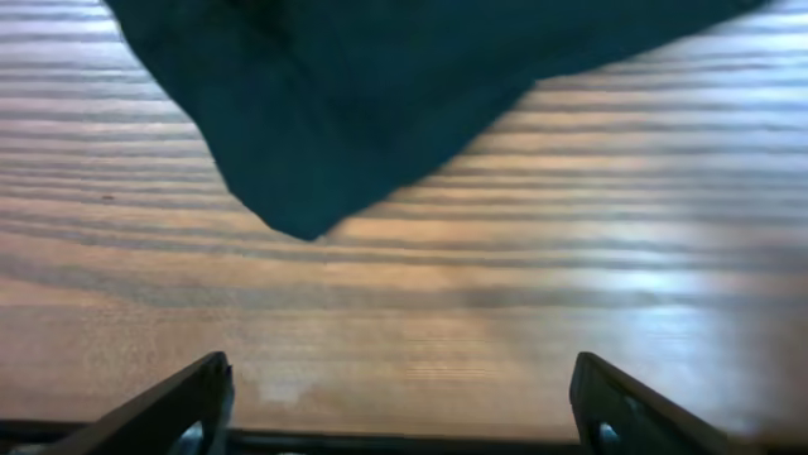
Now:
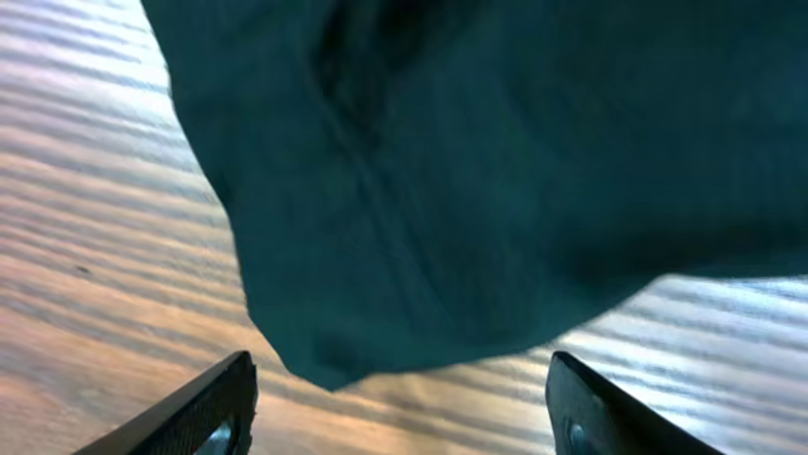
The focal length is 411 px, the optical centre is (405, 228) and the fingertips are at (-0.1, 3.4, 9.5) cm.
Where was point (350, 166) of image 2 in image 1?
[275, 64]
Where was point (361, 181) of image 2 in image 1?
[287, 75]
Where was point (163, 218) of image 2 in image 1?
[152, 142]
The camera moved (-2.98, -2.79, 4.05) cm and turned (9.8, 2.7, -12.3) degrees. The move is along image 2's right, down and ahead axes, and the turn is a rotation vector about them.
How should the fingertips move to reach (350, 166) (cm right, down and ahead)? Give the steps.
Same point in image 1: (275, 64)
Lens distortion: small
With the camera's turn undone = (275, 64) rotated by (-9.8, -2.7, 12.3) degrees = (291, 114)
Shift in x = 291 - 350 = -59 px
Pixels from centre = 291 - 405 = -114 px
Depth = (focal length * move right - pixels from centre * move ahead) / shift = (411 * (-2.98) - (-114) * 4.05) / (-59) = (-1224.78 - (-461.7)) / (-59) = -763.08 / (-59) = 12.9 cm
Right of the camera = (x - centre x) * depth / focal length = (350 - 405) * 12.9 / 411 = -1.7 cm
Down from the camera = (y - centre y) * depth / focal length = (166 - 228) * 12.9 / 411 = -1.9 cm
From the fingertips = (right, down, depth) - fingertips = (-1.7, -1.9, 12.9) - (-0.1, 3.4, 9.5) = (-1.6, -5.3, 3.4) cm
Is that point where the fingertips would close? no
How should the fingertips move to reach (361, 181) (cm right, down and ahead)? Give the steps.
Same point in image 1: (287, 75)
Lens distortion: small
With the camera's turn undone = (287, 75) rotated by (-9.8, -2.7, 12.3) degrees = (299, 127)
Shift in x = 299 - 361 = -62 px
Pixels from centre = 299 - 405 = -106 px
Depth = (focal length * move right - pixels from centre * move ahead) / shift = (411 * (-2.98) - (-106) * 4.05) / (-62) = (-1224.78 - (-429.3)) / (-62) = -795.48 / (-62) = 12.8 cm
Right of the camera = (x - centre x) * depth / focal length = (361 - 405) * 12.8 / 411 = -1.4 cm
Down from the camera = (y - centre y) * depth / focal length = (181 - 228) * 12.8 / 411 = -1.5 cm
From the fingertips = (right, down, depth) - fingertips = (-1.4, -1.5, 12.8) - (-0.1, 3.4, 9.5) = (-1.3, -4.9, 3.3) cm
Is that point where the fingertips would close? no
